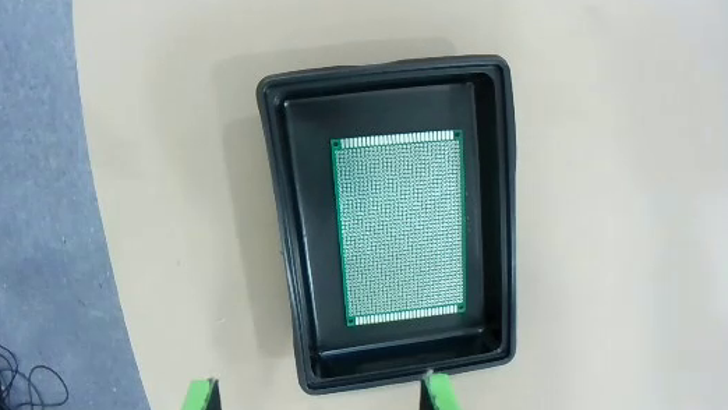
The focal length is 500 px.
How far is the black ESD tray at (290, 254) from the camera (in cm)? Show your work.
Physical size: about 13.4 cm
Opposite edges: (280, 236), (515, 204)
Apparent size = sqrt((515 - 280)^2 + (236 - 204)^2) = 237 px
Distance = focal length * physical size / apparent size = 500 * 13.4 / 237 = 28.3 cm
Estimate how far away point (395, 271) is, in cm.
31.1
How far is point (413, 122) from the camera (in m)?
0.284
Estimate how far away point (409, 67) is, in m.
0.247
